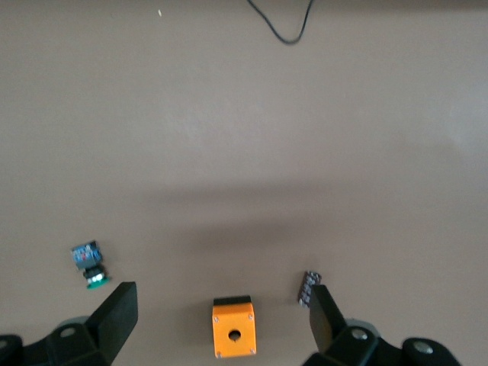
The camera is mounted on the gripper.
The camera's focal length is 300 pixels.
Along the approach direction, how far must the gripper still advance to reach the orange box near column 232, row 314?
I'd say 12.5 inches.
